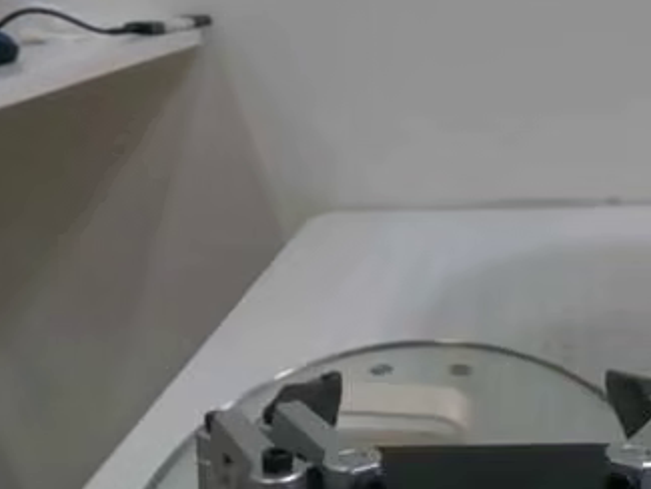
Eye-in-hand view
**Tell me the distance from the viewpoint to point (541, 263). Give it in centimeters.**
56.3 cm

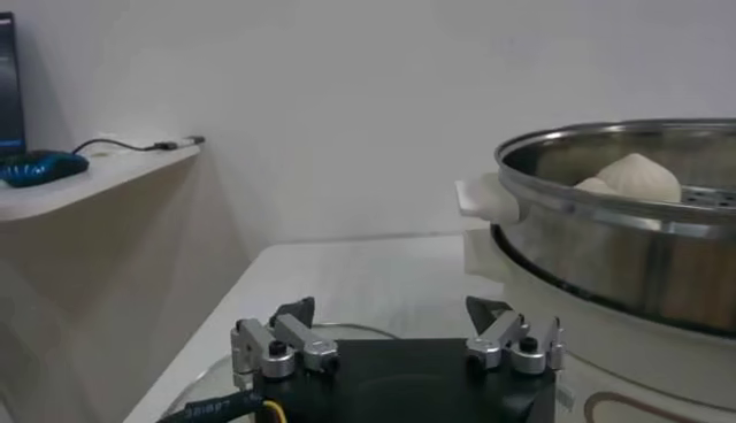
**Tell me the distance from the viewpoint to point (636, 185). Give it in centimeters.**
35.0 cm

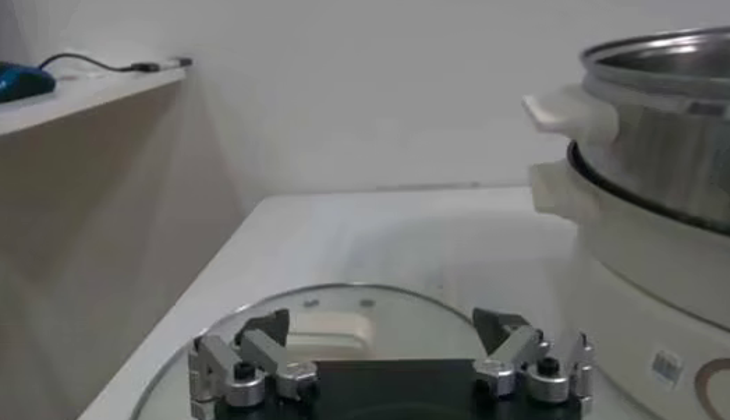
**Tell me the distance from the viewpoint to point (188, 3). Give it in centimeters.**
63.8 cm

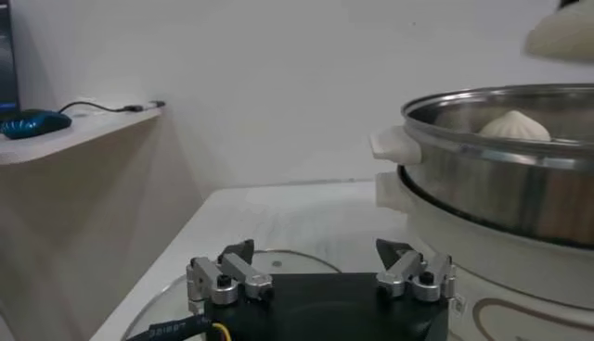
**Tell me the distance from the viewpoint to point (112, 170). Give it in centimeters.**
76.0 cm

